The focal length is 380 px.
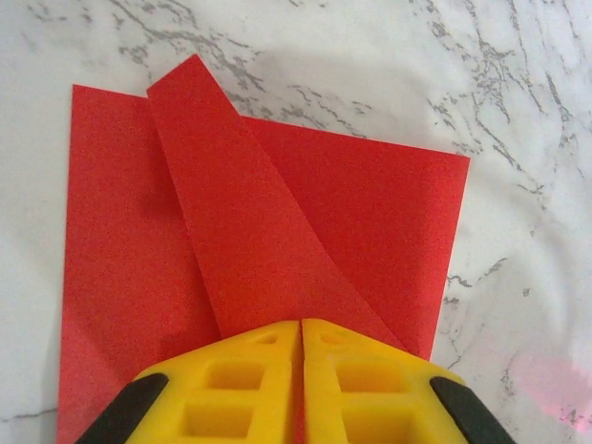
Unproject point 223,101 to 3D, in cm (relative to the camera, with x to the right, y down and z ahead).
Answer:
(-1.4, -2.3, 7.2)

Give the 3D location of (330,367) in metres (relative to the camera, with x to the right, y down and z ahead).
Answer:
(0.006, 0.026, 0.067)

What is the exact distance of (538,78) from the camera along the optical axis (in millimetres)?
116

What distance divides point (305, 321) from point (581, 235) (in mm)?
126

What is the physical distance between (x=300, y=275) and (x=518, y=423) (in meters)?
0.128

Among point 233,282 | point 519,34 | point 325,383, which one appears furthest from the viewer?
point 519,34

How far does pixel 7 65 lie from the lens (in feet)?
0.188

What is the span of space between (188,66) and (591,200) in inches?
6.11

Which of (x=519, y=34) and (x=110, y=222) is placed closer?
(x=110, y=222)

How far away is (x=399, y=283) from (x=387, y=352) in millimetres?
36

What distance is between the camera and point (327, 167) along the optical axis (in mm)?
87

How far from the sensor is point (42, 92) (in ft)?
0.197

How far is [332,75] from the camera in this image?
83mm

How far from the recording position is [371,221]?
96 mm

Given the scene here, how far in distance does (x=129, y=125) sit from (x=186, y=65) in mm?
15

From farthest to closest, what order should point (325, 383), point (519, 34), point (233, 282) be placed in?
point (519, 34)
point (233, 282)
point (325, 383)

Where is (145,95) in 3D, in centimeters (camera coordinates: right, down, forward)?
(-2.7, -2.3, 6.7)

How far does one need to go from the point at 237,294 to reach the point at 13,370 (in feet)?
0.138

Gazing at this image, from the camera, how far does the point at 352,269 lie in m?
0.097

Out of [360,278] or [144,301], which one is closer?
[144,301]

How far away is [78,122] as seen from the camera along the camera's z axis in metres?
0.063

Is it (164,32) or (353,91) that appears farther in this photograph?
(353,91)

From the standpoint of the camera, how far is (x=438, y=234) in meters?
0.108
